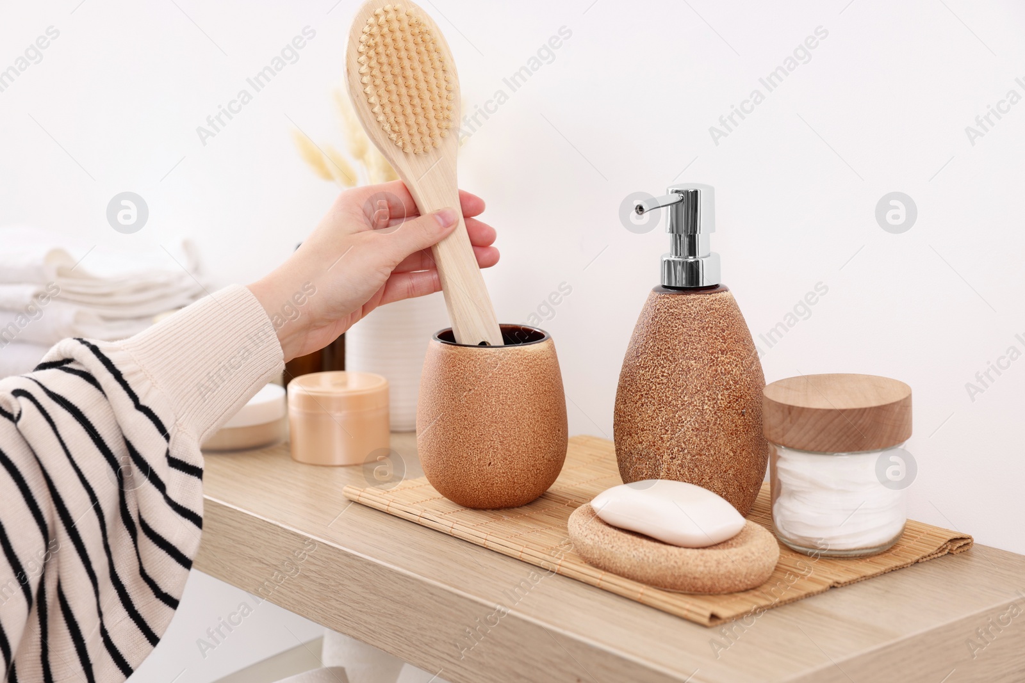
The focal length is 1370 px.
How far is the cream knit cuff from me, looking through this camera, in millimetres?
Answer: 807 mm
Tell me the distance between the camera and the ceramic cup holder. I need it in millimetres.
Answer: 827 mm
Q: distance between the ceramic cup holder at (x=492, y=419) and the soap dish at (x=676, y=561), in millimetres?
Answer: 158 mm
